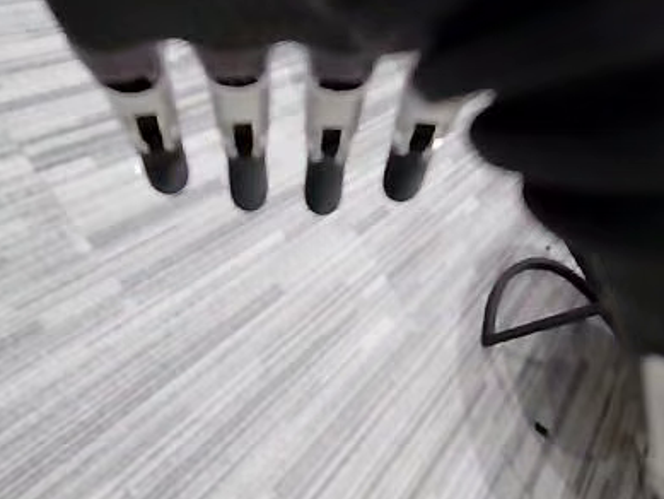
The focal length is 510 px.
Point (398,21) nearer to the lens than point (658,388)? Yes
How far is point (255,364) from where the picture was taken? Use a full sentence. In this image, the depth of point (255,364) is roughly 739 mm.
Point (419,146) is it farther from camera than point (451,233)? No
Find the distance between point (79,264) and the camera. Use a full sentence. The estimated depth of point (79,264) from the camera is 635 mm.
Estimate the camera's range to point (128,82). Use a full sentence. Looking through the camera, point (128,82) is about 100 mm away.
Between point (658,388) and point (79,264), how far is it? Use a full sentence. As the crow flies, point (79,264) to point (658,388) is 660 mm.
